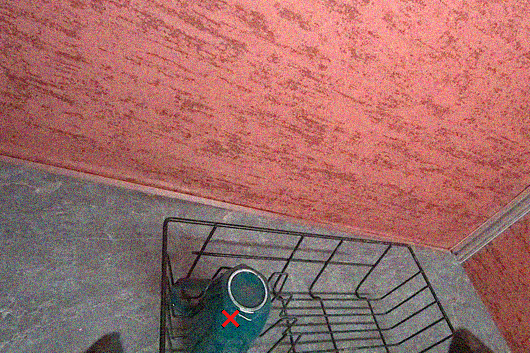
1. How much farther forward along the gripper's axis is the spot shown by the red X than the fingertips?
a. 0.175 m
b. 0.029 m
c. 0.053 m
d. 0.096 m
a.
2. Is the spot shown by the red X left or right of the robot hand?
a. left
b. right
a.
